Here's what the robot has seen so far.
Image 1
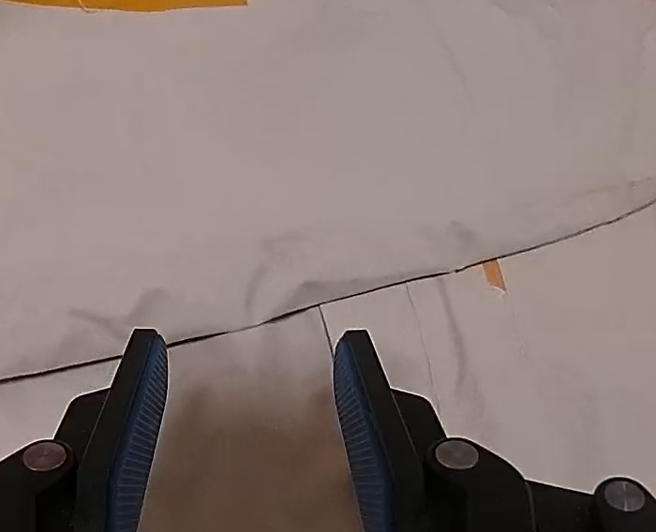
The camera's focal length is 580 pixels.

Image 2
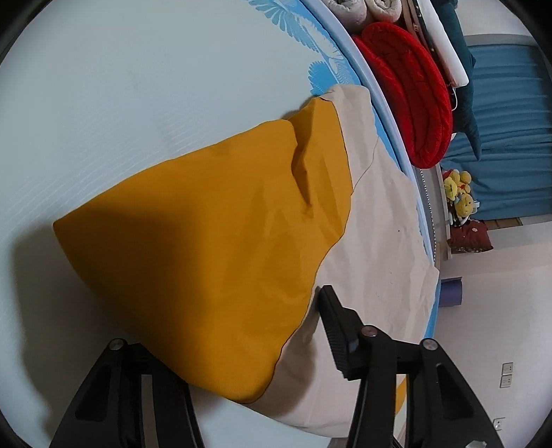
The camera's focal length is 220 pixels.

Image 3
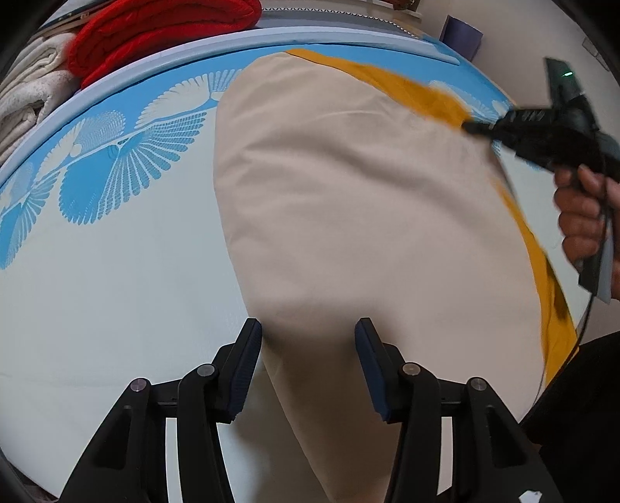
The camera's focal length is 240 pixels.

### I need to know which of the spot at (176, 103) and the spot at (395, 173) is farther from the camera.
The spot at (176, 103).

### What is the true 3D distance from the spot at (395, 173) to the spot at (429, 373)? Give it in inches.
About 5.5 inches.

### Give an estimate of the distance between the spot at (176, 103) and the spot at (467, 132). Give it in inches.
About 16.8 inches.

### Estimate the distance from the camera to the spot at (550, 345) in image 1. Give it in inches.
About 9.1 inches.

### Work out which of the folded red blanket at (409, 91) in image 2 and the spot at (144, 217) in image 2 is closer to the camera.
The spot at (144, 217) in image 2.

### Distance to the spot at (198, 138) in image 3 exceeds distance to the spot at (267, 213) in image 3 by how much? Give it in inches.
About 3.5 inches.

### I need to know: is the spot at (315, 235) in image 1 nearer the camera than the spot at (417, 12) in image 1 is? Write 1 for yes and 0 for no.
1

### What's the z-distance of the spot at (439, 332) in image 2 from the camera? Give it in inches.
About 41.7 inches.

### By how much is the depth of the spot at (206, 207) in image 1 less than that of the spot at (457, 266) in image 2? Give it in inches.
37.7 inches.

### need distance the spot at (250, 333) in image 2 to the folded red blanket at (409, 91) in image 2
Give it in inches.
About 32.2 inches.

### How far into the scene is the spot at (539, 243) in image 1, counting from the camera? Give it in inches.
About 9.8 inches.

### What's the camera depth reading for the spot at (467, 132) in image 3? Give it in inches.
About 7.6 inches.

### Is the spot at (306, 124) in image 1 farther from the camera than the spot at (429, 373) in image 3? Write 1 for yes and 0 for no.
1

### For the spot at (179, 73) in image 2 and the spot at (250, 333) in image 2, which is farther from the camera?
The spot at (179, 73) in image 2.

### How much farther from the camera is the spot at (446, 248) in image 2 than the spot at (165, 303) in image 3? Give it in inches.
42.8 inches.

